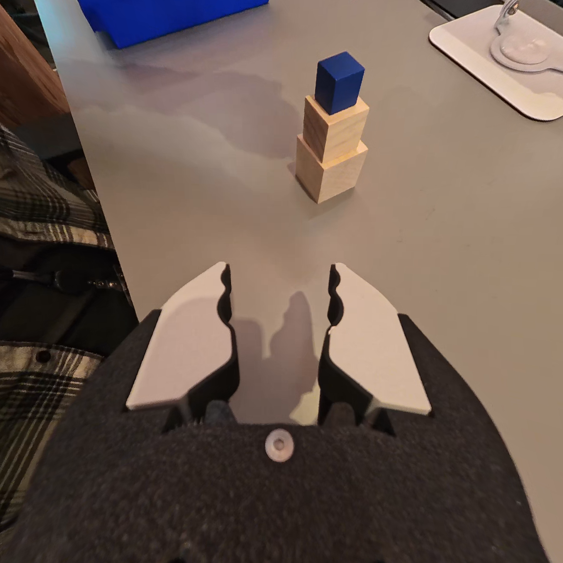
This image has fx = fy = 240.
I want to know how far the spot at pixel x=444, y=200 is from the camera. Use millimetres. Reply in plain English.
Looking through the camera, the spot at pixel x=444, y=200 is about 265 mm away.

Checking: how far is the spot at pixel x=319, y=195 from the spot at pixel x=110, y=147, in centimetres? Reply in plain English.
The distance of the spot at pixel x=319, y=195 from the spot at pixel x=110, y=147 is about 28 cm.

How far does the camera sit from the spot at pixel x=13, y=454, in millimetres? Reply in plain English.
In this image, the depth of the spot at pixel x=13, y=454 is roughly 207 mm.

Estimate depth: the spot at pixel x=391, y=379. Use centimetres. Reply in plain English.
The depth of the spot at pixel x=391, y=379 is 7 cm.

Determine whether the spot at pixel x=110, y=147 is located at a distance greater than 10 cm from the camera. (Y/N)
Y

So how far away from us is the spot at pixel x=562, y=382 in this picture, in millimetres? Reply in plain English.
From the viewpoint of this photo, the spot at pixel x=562, y=382 is 200 mm away.

